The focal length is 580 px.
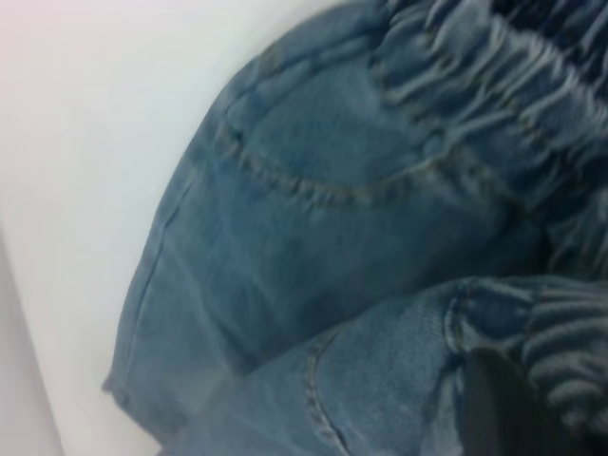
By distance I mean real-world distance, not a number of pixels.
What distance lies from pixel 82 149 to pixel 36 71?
1.92 inches

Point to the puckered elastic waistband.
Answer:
(494, 85)

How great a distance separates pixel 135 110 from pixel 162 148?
0.075 feet

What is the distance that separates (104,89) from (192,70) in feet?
0.233

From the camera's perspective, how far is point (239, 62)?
9.24 inches

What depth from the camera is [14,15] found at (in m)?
0.312

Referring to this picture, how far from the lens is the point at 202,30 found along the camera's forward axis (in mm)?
237

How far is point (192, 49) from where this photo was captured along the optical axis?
24.6cm

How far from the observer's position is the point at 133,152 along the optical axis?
31.6cm

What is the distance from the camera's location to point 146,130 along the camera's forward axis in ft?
0.976

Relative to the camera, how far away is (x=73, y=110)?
0.329 meters

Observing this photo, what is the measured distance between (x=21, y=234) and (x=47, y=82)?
0.192 meters

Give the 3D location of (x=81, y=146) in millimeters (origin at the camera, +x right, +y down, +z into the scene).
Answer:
(-129, -51, 346)

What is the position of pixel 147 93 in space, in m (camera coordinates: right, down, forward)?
(-0.073, -0.067, 0.280)

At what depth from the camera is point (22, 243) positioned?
487mm
